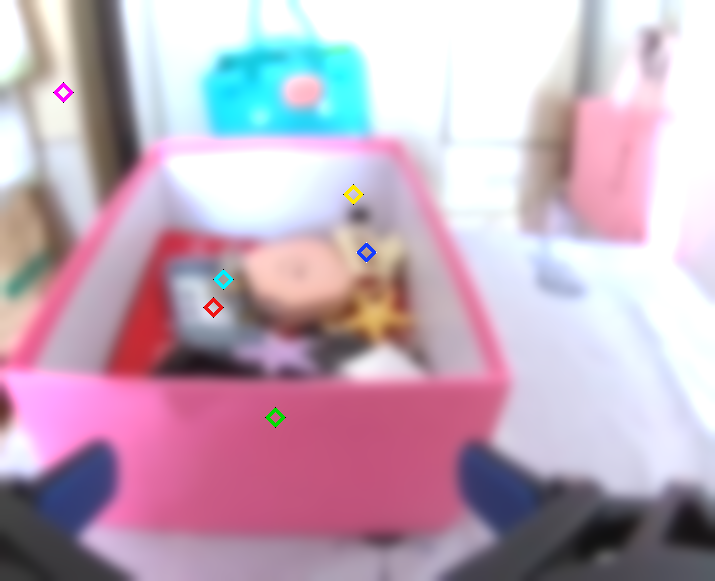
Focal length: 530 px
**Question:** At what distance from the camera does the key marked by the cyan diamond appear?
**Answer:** 39.1 cm.

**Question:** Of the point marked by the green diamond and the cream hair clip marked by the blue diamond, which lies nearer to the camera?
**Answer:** The point marked by the green diamond.

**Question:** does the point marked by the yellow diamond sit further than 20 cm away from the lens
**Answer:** Yep.

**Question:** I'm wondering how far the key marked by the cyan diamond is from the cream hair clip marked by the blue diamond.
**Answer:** 11.8 cm.

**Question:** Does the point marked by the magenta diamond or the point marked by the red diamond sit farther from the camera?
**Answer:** The point marked by the magenta diamond.

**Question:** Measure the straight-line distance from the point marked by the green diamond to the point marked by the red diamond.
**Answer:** 18.3 cm.

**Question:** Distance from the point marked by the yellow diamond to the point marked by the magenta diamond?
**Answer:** 105.6 cm.

